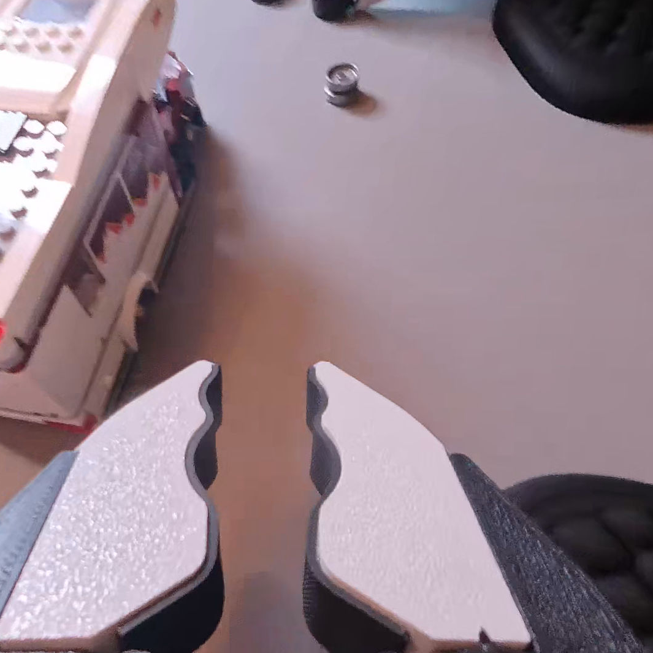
Can you estimate how far the spot at (x=11, y=124) is from the spot at (x=202, y=77) in centimetres?

16.3 cm

Would you say the spot at (x=11, y=124) lies more than 8 cm from where the camera is? (Y/N)

Y

How far is the spot at (x=612, y=48) from me, looking through this camera in centimetres?

27.2 cm

Tell me how far into the scene the spot at (x=202, y=77) sits, measured from the camera. Answer in centimetres.

29.7 cm

Is the camera more than 8 cm away from the spot at (x=151, y=382)? (Y/N)

Y

depth of the spot at (x=444, y=71) relative to the spot at (x=100, y=170), how much more
Answer in centimetres.

13.5 cm

Check whether the distance from the camera to the spot at (x=528, y=116) is below 40 cm. (Y/N)

Y

